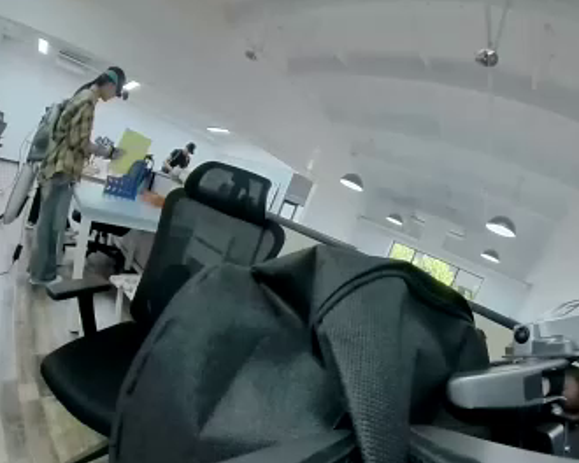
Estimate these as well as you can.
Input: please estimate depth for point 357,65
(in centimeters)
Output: 365.1 cm.
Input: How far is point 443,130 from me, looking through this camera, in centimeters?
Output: 354.0 cm.
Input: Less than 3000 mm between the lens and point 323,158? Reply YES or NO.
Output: NO.
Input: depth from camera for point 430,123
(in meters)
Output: 3.605 m.
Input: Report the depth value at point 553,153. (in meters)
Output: 2.345 m.
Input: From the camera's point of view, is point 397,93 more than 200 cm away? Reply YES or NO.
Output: YES.
